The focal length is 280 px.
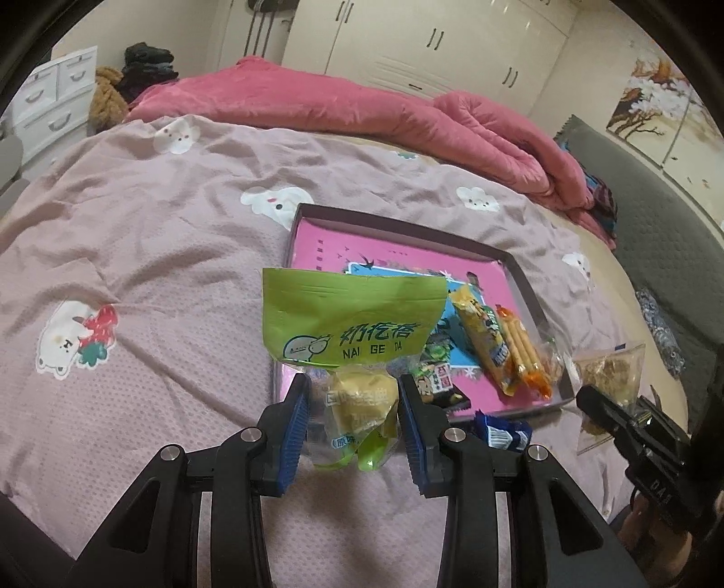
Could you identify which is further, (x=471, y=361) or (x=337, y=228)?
(x=337, y=228)

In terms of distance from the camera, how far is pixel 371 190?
0.38 m

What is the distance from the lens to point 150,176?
26.7 cm

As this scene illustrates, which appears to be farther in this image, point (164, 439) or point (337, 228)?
point (337, 228)

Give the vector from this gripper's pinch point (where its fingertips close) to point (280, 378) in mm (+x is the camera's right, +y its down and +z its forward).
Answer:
(-51, 12, 50)

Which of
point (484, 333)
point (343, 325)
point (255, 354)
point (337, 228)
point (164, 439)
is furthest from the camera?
point (337, 228)

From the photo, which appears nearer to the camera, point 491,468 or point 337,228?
point 491,468

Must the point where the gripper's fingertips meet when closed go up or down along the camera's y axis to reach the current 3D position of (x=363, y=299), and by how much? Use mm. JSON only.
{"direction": "up", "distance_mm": 38}

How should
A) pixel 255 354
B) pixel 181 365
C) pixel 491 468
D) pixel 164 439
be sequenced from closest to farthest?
pixel 491 468 → pixel 164 439 → pixel 181 365 → pixel 255 354

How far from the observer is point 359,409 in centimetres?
10.0

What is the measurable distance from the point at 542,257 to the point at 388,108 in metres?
0.50

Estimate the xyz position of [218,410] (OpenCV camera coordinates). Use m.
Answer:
(-0.089, 0.065, 0.157)

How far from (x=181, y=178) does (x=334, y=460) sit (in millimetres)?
364

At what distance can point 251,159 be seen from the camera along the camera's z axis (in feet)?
1.11

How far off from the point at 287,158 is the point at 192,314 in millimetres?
276

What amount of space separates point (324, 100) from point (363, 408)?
0.68 m

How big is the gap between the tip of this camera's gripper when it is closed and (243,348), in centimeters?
10.7

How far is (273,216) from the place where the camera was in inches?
11.17

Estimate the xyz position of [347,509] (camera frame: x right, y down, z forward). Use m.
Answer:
(-0.006, 0.131, 0.150)

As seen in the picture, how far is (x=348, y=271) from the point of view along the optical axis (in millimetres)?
278

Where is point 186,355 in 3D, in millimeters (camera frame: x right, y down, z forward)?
(-122, 33, 173)

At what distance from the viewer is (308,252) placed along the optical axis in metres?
0.27

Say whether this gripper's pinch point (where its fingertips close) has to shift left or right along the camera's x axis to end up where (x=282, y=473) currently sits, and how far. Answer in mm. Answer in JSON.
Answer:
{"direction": "left", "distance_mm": 21}

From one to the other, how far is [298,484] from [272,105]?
660mm

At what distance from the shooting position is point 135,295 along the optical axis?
0.19 m

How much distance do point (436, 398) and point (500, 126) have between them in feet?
3.27

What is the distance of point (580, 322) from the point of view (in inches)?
13.86
